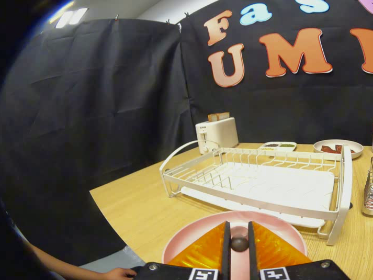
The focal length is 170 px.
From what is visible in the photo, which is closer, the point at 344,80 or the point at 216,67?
the point at 344,80

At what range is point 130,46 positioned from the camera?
39.42 inches

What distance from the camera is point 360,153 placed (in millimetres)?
325

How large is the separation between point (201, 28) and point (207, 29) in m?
0.080

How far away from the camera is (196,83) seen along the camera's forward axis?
1143mm

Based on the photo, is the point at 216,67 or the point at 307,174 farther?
the point at 216,67

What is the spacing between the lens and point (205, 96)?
43.16 inches

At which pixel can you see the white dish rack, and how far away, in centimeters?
(253,204), 21.1 centimeters

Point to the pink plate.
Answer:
(237, 218)

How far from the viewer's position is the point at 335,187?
0.802 ft

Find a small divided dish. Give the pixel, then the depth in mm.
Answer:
[278, 145], 655 mm

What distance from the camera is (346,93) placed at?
45.3cm

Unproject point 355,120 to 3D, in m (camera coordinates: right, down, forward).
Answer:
(0.667, -0.119, 0.444)

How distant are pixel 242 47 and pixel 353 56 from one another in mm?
597

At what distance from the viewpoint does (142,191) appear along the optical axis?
0.482 meters

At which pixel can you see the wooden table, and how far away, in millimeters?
(143,209), 364 millimeters

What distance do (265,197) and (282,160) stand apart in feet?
0.839

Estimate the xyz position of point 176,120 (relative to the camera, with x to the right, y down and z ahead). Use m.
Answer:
(-0.075, -0.153, 1.155)

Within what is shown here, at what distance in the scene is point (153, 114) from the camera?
1107 mm

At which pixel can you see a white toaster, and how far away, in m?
[216, 134], 0.683 m

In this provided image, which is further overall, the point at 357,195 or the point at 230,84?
the point at 230,84

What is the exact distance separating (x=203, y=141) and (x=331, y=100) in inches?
23.30
